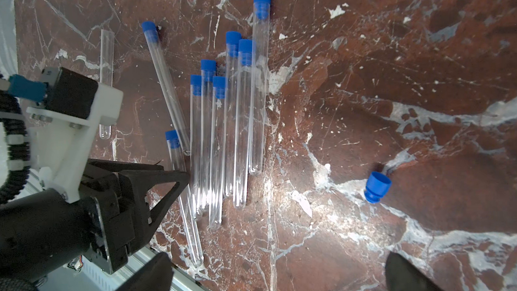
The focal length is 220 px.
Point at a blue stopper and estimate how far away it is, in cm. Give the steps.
Pixel: (378, 183)
Edges: (368, 201), (383, 174)
Apparent span = √((383 − 368)² + (201 − 174)²) = 31 px
Real span ≈ 2.3 cm
Distance = focal length × real span ÷ apparent span = 220 × 2.3 ÷ 31 = 16.3 cm
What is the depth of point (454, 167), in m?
0.152
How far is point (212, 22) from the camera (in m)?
0.233
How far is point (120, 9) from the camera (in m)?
0.302
